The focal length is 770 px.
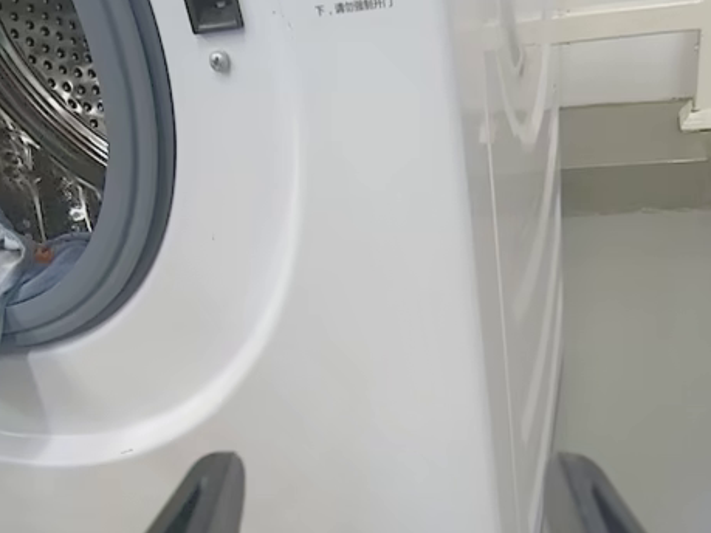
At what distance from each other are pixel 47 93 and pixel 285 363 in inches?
19.30

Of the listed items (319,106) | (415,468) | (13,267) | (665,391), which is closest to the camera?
(319,106)

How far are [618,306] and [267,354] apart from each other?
0.567m

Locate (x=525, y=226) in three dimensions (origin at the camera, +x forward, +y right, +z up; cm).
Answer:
(44.1, 9.8, 2.2)

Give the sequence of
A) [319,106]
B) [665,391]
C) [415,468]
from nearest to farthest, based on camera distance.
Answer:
[319,106] → [415,468] → [665,391]

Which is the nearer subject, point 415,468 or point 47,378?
point 415,468

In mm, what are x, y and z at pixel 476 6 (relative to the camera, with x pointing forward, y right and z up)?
(294, 45, 96)

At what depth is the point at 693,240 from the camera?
901mm

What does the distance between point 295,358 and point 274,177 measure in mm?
86

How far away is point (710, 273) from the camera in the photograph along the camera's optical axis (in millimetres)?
838

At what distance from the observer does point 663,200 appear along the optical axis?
0.967 metres

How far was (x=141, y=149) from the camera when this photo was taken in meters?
0.341

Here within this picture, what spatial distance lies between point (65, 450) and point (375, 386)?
0.218 m

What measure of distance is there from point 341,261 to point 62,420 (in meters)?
0.236

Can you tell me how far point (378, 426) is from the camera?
0.365 metres

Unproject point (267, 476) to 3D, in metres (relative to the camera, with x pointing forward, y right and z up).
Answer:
(0.406, -0.048, -0.114)

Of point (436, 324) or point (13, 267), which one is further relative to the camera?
point (13, 267)

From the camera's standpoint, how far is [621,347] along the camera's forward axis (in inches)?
29.95

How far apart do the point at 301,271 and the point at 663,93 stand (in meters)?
0.889

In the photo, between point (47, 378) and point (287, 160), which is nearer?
point (287, 160)

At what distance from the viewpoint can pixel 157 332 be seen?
397mm

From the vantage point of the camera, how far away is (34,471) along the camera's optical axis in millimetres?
462

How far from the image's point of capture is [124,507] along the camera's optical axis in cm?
45.9
